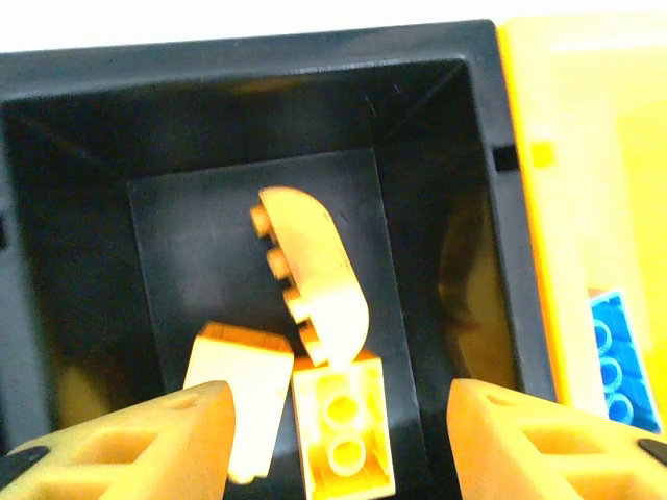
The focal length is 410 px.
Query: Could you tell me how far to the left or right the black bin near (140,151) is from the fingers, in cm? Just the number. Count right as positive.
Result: -6.1
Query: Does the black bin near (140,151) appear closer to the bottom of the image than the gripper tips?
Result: no
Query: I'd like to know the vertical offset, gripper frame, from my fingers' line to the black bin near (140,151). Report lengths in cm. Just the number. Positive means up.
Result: 4.5
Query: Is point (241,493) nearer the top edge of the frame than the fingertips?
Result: no
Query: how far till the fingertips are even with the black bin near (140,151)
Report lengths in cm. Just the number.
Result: 5.4
